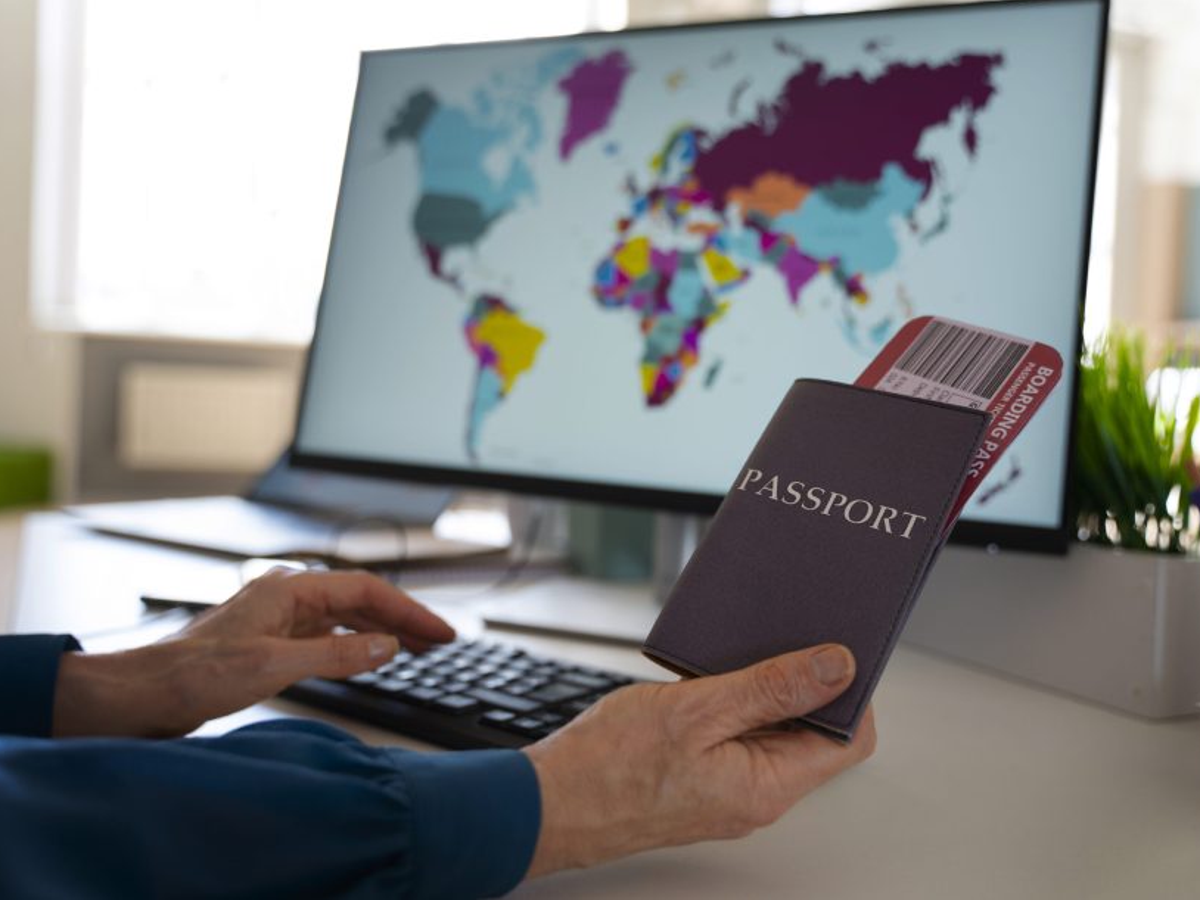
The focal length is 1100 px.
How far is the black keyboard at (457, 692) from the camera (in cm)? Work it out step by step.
Edge pixels: (295, 686), (630, 683)
Physical size ~ 18.8 cm
Size in the image = sqrt((630 - 295)**2 + (686 - 683)**2) = 335 px
Depth = focal length * physical size / size in the image = 1100 * 18.8 / 335 = 61.7 cm
